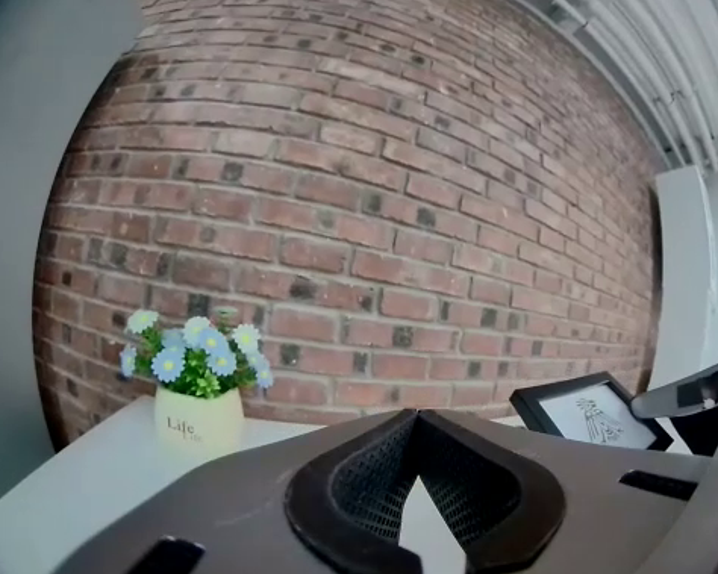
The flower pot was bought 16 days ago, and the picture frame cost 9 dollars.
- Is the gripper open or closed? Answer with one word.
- Closed
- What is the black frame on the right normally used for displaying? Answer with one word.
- Pictures
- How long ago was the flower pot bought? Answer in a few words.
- 16 days ago
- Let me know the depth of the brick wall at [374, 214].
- 40.4 cm
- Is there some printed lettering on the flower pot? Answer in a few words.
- Yes, there is.
